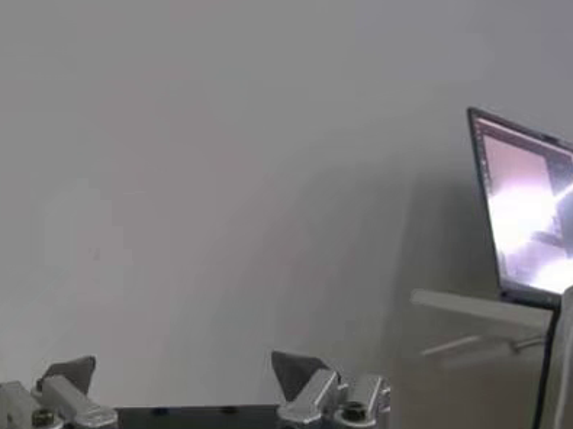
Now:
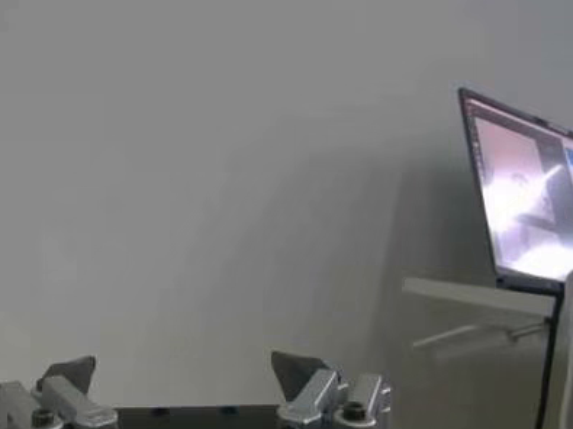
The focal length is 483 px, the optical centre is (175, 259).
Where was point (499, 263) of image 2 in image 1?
[504, 276]
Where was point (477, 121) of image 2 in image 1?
[486, 139]
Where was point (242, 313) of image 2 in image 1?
[257, 320]
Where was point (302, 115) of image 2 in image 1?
[316, 132]
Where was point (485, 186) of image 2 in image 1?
[491, 202]
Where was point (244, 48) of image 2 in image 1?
[261, 69]
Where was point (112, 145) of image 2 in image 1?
[136, 161]
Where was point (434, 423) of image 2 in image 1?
out of view
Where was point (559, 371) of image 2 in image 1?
[554, 381]
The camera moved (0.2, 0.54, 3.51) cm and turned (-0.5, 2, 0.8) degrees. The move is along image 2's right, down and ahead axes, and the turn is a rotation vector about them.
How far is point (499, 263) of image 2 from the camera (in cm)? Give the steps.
In image 1: (504, 276)
Lens distortion: small
With the camera's turn undone = (504, 276) rotated by (0.5, -2, -0.8) degrees = (480, 267)
Parallax in x = 480 - 499 = -19 px
Pixels from centre = 480 - 175 = 305 px
Depth = (focal length * move right - pixels from centre * move ahead) / parallax = (483 * 0.2 - 305 * 3.51) / (-19) = (96.6 - 1070.55) / (-19) = -973.95 / (-19) = 51.3 cm
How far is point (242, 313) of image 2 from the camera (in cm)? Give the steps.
In image 1: (257, 320)
Lens distortion: small
With the camera's turn undone = (257, 320) rotated by (0.5, -2, -0.8) degrees = (240, 314)
Parallax in x = 240 - 242 = -2 px, too small to triangulate
Depth ≈ 60.1 cm
